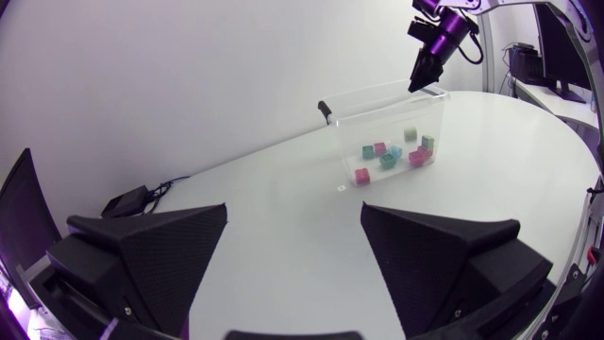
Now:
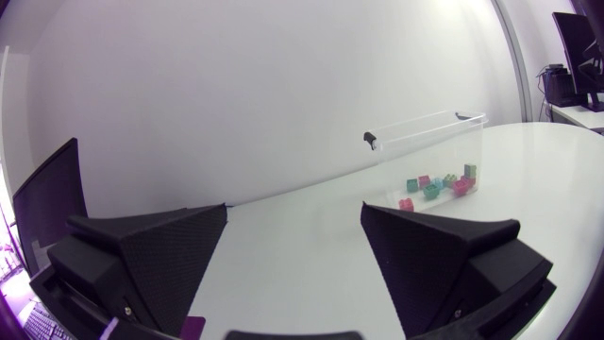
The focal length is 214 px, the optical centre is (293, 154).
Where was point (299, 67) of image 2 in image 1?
[247, 27]
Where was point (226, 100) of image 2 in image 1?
[170, 68]
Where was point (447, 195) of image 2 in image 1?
[404, 166]
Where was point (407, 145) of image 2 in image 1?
[364, 121]
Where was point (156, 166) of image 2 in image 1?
[107, 148]
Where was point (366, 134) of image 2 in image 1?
[320, 103]
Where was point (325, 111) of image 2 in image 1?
[275, 73]
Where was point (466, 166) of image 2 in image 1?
[424, 138]
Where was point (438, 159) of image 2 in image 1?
[395, 133]
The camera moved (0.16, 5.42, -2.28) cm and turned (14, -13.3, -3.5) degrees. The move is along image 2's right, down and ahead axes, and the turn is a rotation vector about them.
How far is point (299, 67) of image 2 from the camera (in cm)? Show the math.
In image 1: (247, 27)
Lens distortion: too large to triangulate
Depth by eye ~ 73.9 cm
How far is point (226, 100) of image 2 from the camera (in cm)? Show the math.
In image 1: (170, 68)
Lens distortion: too large to triangulate
Depth by eye ~ 75.5 cm
